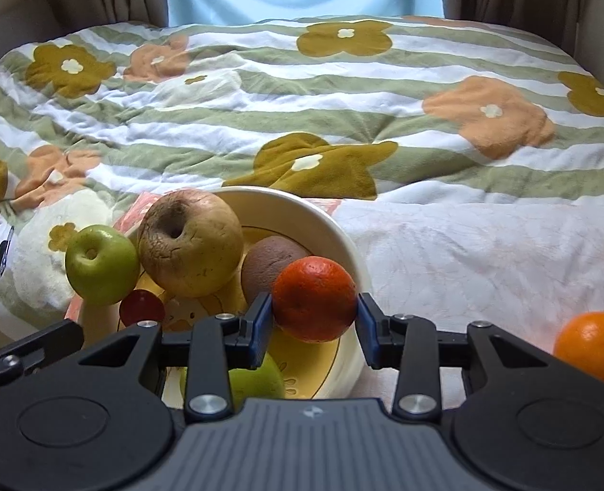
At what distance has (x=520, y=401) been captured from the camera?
0.053 meters

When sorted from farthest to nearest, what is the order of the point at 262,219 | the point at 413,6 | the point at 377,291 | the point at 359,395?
1. the point at 413,6
2. the point at 262,219
3. the point at 377,291
4. the point at 359,395

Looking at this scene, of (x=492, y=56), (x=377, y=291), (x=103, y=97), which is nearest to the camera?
(x=377, y=291)

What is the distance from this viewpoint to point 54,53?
2.679 ft

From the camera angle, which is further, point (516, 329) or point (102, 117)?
point (102, 117)

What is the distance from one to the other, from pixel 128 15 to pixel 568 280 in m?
1.618

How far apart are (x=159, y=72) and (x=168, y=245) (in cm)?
93.2

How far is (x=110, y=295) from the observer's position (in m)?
0.204

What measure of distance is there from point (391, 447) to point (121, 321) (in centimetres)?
24.3

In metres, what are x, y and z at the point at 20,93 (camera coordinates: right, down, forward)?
(-0.847, -0.427, 0.739)

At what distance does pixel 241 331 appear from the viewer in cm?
10.6

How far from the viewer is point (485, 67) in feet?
2.415

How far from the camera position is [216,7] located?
1.215 metres

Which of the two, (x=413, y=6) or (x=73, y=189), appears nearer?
(x=73, y=189)

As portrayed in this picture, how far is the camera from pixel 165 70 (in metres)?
0.909

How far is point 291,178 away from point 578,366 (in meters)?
0.483

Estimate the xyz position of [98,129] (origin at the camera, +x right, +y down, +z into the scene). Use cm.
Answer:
(-53.6, -29.2, 78.5)

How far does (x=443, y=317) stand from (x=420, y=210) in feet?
0.346

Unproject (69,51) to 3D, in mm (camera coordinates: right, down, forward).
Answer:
(-788, -624, 866)

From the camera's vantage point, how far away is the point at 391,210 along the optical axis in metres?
0.293

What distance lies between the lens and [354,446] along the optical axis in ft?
0.163

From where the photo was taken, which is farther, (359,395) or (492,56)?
(492,56)

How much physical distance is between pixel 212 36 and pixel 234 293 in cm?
98.3
